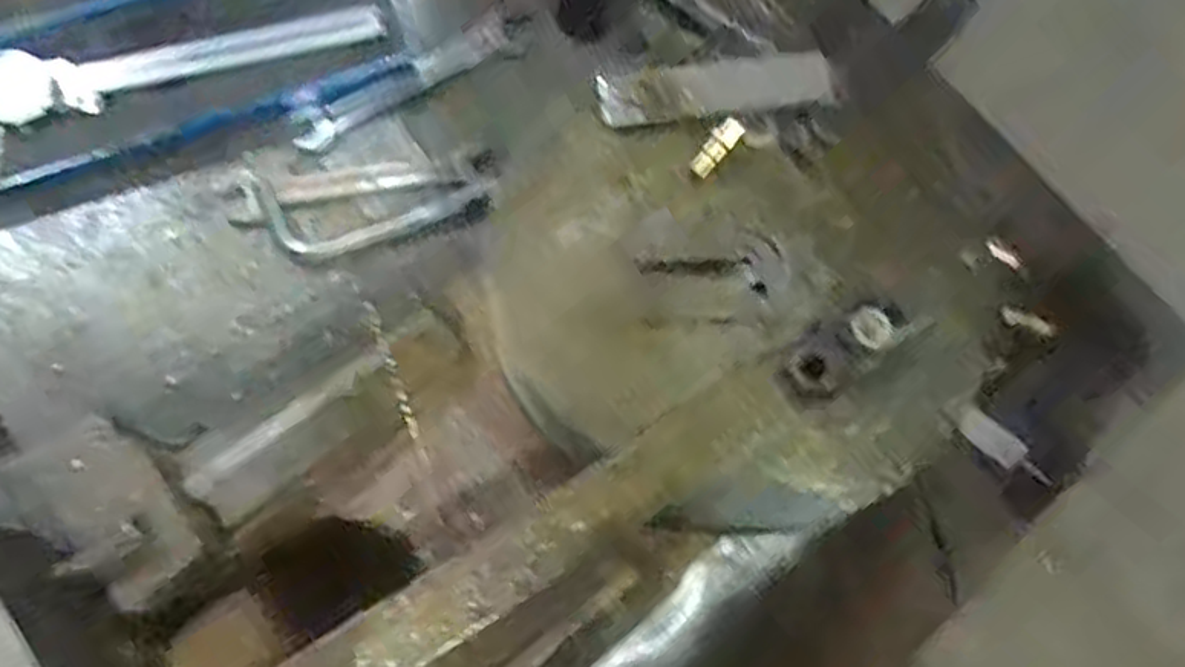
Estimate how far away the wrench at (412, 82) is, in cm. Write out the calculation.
Edge pixels: (305, 152), (530, 16)
Actual size across the line of sight ≈ 14.5 cm
Size in pixels = √((530 − 305)² + (152 − 16)²) = 263 px
Focal length ≈ 980 px
Depth = focal length × actual size ÷ size in pixels = 980 × 14.5 ÷ 263 = 54.0 cm
